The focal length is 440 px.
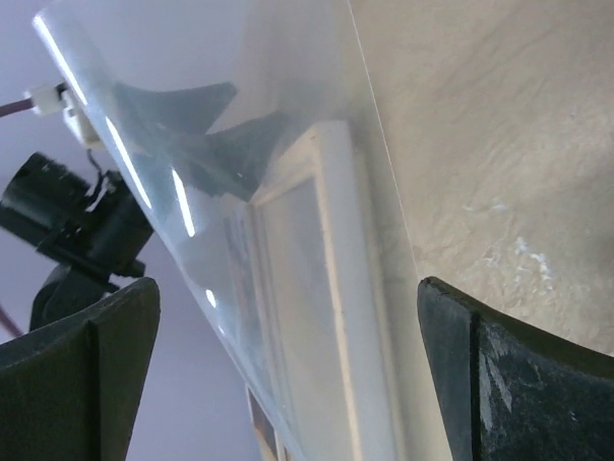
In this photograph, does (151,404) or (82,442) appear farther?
(151,404)

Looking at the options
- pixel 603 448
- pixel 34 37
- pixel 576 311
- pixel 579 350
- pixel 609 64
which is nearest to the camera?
pixel 603 448

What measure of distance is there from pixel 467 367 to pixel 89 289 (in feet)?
1.14

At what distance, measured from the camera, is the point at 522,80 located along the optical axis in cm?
15.5

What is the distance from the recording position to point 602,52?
0.417 feet

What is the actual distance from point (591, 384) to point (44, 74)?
2.290 feet

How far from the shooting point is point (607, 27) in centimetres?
12.5

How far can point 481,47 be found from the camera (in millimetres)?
171

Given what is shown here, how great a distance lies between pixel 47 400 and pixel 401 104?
0.20 m

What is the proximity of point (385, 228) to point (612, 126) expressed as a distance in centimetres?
14.2

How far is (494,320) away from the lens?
102 mm

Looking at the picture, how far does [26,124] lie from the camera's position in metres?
0.70

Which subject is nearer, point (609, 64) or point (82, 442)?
point (82, 442)

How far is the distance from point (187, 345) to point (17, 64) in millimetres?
581

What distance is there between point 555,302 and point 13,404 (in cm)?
15.7

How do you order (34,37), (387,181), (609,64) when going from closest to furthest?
(609,64), (387,181), (34,37)

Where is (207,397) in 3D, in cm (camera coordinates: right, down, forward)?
(-20.4, 34.1, 88.8)

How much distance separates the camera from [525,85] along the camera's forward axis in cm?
15.4

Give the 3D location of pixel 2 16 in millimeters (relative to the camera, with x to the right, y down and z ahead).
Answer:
(-334, -234, 473)

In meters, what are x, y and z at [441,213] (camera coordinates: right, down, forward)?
(0.063, -0.008, 0.208)

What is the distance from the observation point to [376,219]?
10.44 inches

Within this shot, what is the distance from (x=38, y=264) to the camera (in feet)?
2.82

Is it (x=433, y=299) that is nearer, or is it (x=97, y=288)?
(x=433, y=299)
